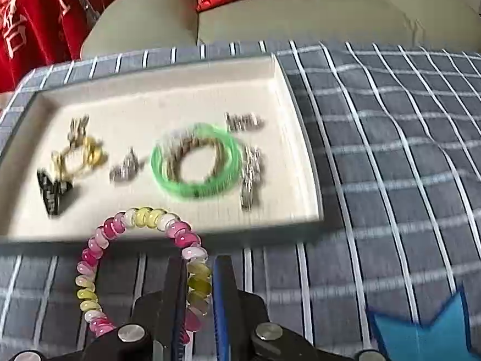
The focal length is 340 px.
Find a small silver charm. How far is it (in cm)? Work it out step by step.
Pixel: (237, 123)
Opposite edges: (226, 122), (263, 122)
Apparent size = 263 − 226 = 37 px
True size ≈ 3.6 cm
Distance = focal length × true size ÷ apparent size = 340 × 3.6 ÷ 37 = 33.1 cm
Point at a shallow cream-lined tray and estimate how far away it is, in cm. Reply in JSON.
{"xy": [133, 110], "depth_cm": 36.2}
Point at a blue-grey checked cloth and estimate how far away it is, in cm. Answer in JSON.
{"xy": [451, 185], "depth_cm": 23.5}
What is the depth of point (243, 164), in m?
0.28
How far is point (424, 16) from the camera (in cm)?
57.4
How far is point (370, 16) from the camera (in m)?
0.60
